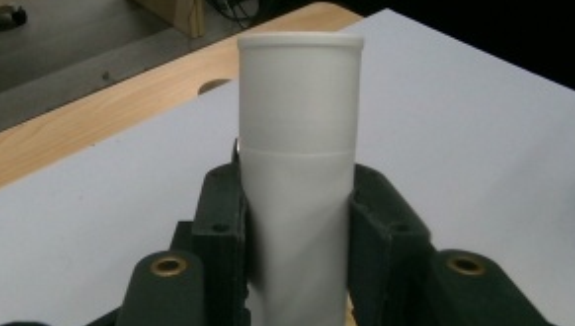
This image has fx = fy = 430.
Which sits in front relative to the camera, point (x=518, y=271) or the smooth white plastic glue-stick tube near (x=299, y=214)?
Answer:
The smooth white plastic glue-stick tube near (x=299, y=214)
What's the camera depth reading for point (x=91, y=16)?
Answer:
1.824 m
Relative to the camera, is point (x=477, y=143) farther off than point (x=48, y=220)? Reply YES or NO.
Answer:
YES
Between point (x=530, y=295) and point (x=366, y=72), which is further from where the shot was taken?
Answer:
Point (x=366, y=72)
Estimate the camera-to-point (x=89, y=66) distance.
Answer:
1.553 m
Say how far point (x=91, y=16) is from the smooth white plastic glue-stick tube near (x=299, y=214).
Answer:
2.050 m
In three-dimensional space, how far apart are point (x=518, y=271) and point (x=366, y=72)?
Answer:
0.242 m
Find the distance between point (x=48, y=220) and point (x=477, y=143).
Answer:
0.350 m
